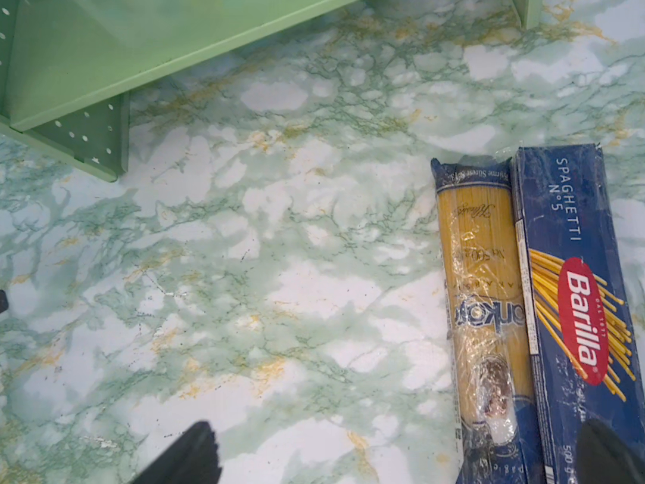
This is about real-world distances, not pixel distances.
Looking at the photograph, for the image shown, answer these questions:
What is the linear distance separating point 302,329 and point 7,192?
0.43 m

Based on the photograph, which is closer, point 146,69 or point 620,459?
point 620,459

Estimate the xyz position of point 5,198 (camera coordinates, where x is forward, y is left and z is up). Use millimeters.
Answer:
(560, 385, 54)

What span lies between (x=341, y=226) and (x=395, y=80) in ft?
0.53

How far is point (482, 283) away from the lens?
30.2 centimetres

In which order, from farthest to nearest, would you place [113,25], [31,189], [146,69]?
[31,189]
[113,25]
[146,69]

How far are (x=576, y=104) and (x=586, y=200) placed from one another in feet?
0.36

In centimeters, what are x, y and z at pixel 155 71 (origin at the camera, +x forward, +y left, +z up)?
(35.9, 13.8, 13.7)

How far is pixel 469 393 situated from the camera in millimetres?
283

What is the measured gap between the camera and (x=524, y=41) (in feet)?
1.24

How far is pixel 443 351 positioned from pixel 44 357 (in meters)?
0.41

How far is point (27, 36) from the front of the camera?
0.42 meters

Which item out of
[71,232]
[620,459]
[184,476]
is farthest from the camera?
[71,232]

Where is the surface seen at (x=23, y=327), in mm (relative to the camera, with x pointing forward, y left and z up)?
(491, 314, -83)

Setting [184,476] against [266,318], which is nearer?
[184,476]

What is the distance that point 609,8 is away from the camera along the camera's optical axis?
0.35 meters

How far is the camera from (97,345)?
1.483 ft

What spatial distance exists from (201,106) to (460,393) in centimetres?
41.0

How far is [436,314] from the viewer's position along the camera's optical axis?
1.114ft

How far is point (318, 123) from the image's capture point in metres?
0.43

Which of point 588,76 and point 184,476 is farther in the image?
point 588,76

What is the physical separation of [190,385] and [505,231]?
314 millimetres

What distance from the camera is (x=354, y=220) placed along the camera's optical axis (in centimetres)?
39.0
